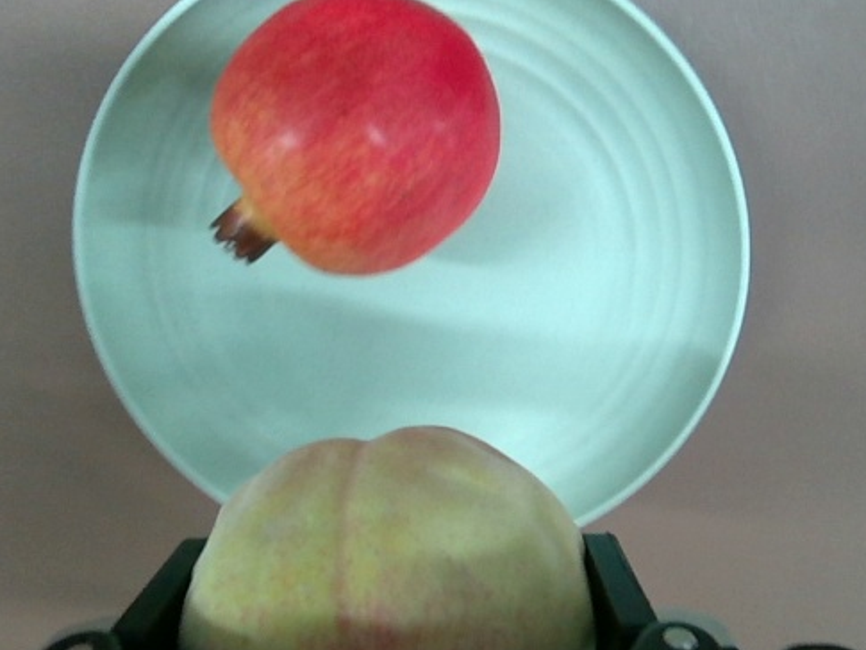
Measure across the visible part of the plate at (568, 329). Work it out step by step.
Physical size ≈ 22.0 cm
Opposite edges: (75, 194), (746, 238)
Size in the image = sqrt((746 - 75)^2 + (238 - 194)^2) = 672 px
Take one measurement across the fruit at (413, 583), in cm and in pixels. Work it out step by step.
Physical size ≈ 7.4 cm
Opposite edges: (191, 583), (586, 583)
Size in the image = 586 - 191 = 395 px
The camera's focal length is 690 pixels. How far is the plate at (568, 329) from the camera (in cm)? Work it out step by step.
Distance from the camera = focal length * physical size / size in the image = 690 * 22.0 / 672 = 22.6 cm
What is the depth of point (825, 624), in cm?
31.1
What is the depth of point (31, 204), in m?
0.251
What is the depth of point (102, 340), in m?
0.249
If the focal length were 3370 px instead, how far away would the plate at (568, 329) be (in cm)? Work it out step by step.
Distance from the camera = focal length * physical size / size in the image = 3370 * 22.0 / 672 = 110.3 cm
